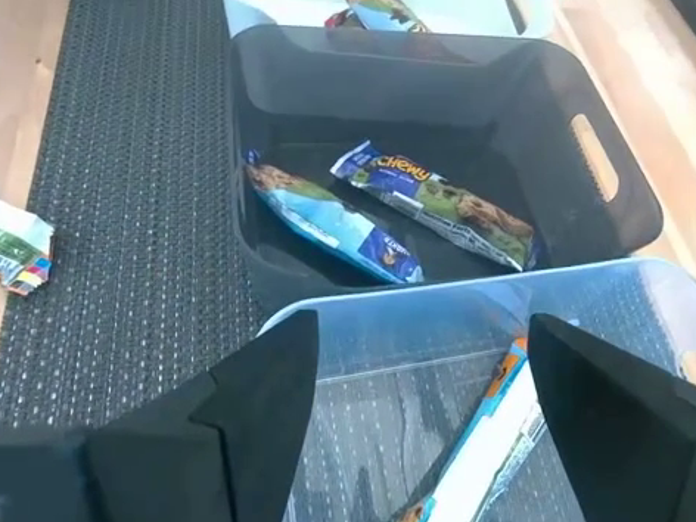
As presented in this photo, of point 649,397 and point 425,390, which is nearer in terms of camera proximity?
point 649,397

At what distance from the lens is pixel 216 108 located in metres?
0.32

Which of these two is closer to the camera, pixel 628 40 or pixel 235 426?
pixel 235 426

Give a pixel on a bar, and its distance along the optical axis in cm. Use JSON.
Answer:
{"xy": [491, 423], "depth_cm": 21.3}

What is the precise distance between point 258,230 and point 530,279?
0.488ft

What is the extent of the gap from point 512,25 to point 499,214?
150 mm

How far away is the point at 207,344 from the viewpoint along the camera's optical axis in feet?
0.78

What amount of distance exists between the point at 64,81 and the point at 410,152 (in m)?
0.22

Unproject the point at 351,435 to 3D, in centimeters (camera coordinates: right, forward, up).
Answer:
(0.2, 22.6, -8.3)

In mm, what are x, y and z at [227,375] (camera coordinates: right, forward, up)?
(-18, 74, -17)

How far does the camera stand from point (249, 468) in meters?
0.07

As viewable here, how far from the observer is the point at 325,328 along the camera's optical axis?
0.19 m

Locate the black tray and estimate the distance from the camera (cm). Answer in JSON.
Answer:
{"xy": [603, 202], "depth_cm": 25.5}

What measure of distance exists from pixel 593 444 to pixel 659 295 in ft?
0.55

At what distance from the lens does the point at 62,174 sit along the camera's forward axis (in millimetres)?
276

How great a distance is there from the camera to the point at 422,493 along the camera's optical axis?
217 mm

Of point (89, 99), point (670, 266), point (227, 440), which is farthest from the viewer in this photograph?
point (89, 99)

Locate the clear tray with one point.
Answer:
(351, 350)

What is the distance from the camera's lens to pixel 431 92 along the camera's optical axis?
0.984 ft

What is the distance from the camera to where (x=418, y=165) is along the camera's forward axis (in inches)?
11.44
